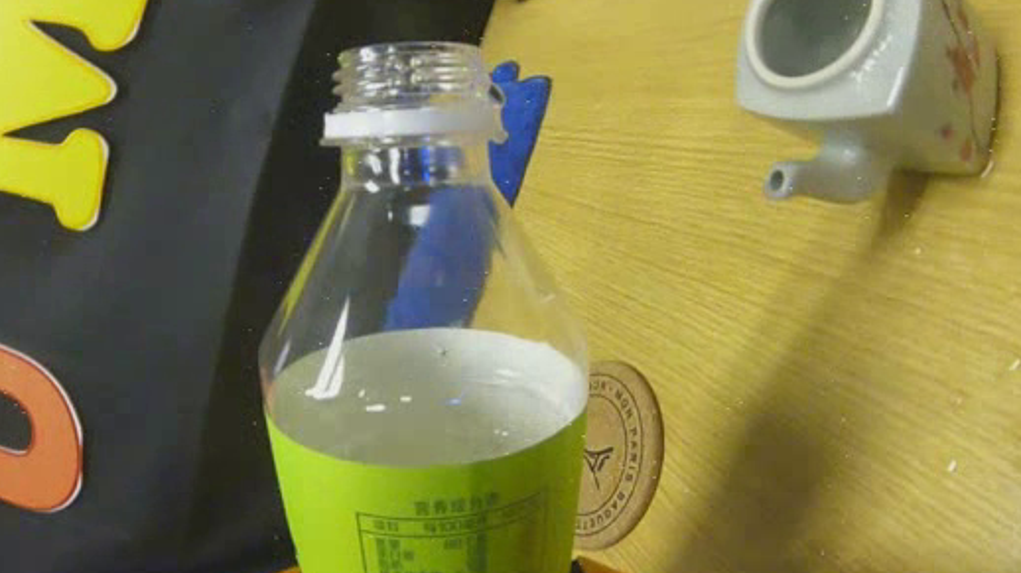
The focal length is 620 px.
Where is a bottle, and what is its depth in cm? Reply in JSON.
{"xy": [424, 349], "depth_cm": 9.2}
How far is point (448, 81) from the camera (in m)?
0.093
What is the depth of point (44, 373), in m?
0.554
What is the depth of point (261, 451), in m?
0.628
